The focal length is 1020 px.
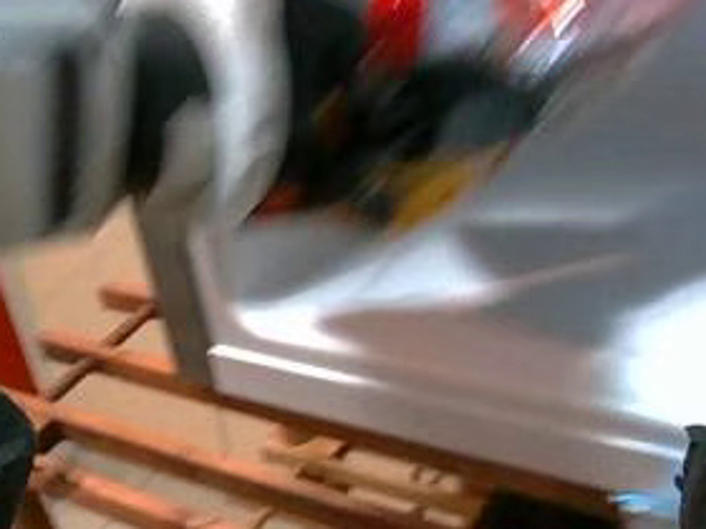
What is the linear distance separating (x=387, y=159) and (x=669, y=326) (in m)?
0.110

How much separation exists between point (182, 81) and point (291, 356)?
167 mm

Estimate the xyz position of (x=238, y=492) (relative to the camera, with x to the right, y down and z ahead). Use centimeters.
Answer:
(-4.3, 8.6, 37.7)

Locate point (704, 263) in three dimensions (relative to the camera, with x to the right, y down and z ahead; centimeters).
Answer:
(12.1, 0.0, 36.5)

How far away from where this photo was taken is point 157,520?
1.303ft

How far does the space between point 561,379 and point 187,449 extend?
0.504 ft

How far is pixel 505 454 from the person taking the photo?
13.70 inches

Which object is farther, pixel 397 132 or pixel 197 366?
pixel 197 366

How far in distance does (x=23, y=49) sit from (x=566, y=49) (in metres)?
0.161

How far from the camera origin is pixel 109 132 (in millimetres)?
233

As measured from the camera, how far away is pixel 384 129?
0.967 ft

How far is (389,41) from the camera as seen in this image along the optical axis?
0.918 ft

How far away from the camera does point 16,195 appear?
22.3cm

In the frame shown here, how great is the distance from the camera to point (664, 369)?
0.321 meters

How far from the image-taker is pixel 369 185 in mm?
317

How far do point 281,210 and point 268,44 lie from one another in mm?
64

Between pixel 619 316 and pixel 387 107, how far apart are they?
0.380ft

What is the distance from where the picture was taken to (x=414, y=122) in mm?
294

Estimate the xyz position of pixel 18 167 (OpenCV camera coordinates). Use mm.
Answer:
(-73, -21, 220)
